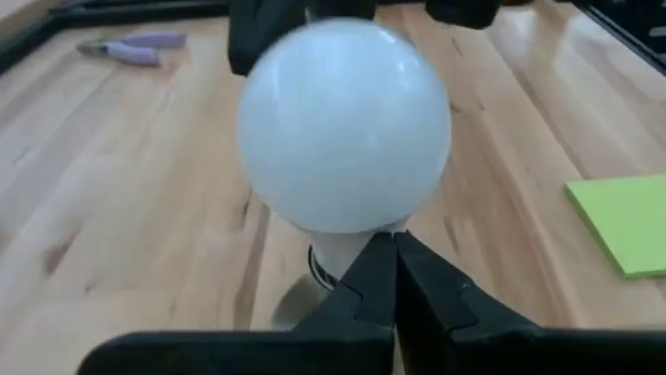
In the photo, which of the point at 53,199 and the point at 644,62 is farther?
the point at 644,62

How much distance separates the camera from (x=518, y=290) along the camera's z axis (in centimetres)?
21.4

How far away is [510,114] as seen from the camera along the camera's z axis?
0.338 m

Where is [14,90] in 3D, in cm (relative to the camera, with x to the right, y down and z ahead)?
(-35.2, -10.7, 46.3)

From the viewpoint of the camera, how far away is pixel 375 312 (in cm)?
6.3

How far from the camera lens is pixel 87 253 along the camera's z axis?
270 mm

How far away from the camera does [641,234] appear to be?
0.225m

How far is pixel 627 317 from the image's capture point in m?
0.196

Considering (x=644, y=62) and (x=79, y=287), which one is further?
(x=644, y=62)

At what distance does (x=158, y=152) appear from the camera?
34.6 cm

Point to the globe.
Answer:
(339,131)

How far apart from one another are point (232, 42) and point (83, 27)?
591mm

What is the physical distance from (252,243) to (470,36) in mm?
364

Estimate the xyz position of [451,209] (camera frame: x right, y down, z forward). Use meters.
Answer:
(0.080, 0.015, 0.264)

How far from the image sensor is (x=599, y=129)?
310 millimetres

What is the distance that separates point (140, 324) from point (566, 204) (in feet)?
0.885

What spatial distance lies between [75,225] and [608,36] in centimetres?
55.0

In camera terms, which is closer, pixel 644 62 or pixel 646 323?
pixel 646 323
